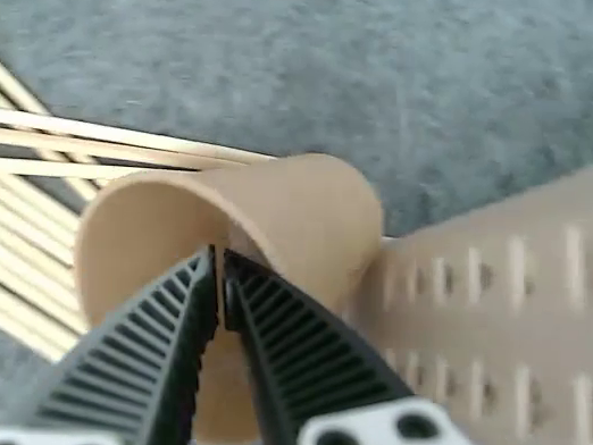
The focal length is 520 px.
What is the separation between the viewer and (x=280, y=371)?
93 mm

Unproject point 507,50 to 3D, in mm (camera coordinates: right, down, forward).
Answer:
(95, -78, 239)

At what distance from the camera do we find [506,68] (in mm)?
239

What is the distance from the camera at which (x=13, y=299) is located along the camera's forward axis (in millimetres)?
189

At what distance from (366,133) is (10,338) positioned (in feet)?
0.54

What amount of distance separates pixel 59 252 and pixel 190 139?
0.227 feet

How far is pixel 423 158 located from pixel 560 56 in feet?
0.27

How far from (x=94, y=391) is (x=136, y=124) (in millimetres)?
147

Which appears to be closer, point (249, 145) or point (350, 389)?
point (350, 389)

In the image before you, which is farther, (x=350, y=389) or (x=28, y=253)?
(x=28, y=253)

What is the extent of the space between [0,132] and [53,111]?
2.2 cm

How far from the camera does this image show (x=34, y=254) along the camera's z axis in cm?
19.4

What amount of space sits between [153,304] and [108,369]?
20mm

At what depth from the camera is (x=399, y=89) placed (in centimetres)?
23.1

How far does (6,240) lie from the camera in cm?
19.3

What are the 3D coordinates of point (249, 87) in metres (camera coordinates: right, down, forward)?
(-0.020, -0.059, 0.221)

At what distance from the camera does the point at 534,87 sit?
0.24 m

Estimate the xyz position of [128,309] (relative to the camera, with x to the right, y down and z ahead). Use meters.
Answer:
(-0.035, 0.018, 0.106)

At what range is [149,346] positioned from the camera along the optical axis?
3.84 inches

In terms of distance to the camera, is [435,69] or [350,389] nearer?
[350,389]

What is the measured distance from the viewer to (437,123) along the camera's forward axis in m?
0.23
